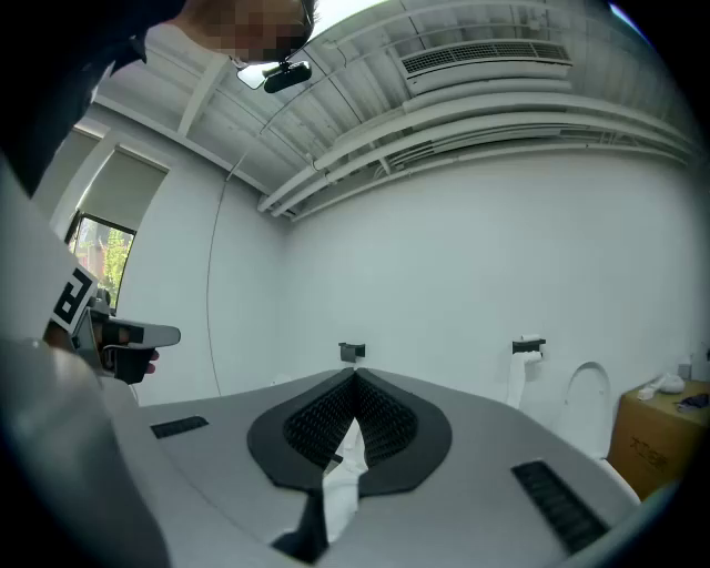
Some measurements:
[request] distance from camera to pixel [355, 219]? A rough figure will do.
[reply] The range from the camera to pixel [355, 219] is 60 in.
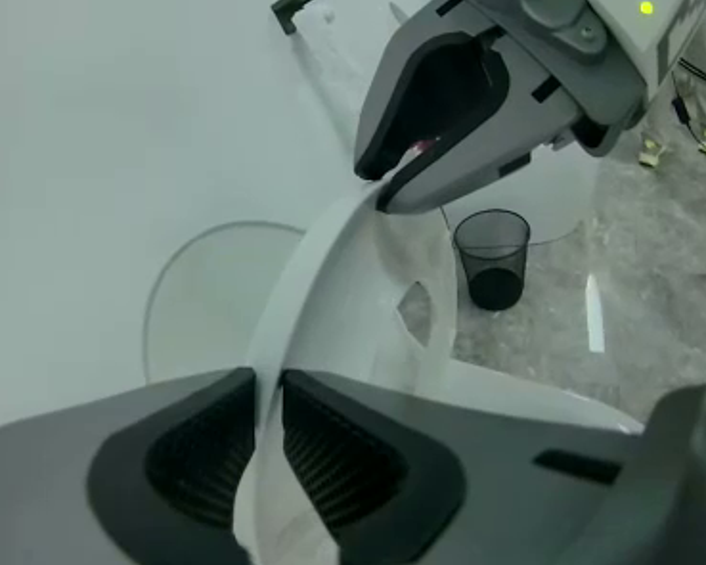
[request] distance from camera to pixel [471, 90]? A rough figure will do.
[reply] The range from the camera to pixel [471, 90] is 6 in.
